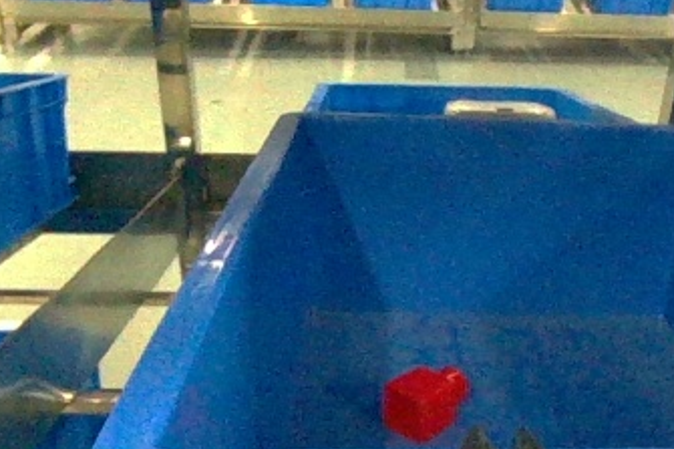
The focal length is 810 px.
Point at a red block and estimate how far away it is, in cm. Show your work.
Position in the image: (425, 403)
Edges: (381, 405), (461, 405)
Size in the image = 461 - 381 = 80 px
True size: about 5.4 cm
Depth = focal length * true size / size in the image = 810 * 5.4 / 80 = 54.7 cm
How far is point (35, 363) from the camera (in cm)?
56.7
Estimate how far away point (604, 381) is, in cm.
61.0
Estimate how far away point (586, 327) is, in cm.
68.7
